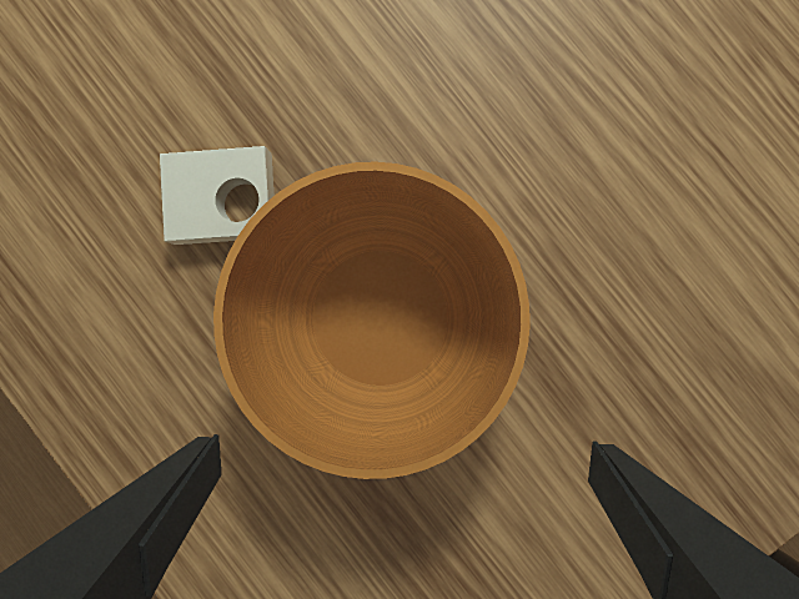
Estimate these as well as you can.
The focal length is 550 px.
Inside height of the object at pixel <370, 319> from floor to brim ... 3 in
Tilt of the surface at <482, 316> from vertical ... 37 deg
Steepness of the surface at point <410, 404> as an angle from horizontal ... 47 deg
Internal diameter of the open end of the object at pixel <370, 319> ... 6 in
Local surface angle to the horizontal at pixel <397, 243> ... 40 deg
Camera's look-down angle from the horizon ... 88 deg
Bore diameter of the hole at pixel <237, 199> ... 1 in
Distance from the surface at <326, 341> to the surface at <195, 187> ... 5 in
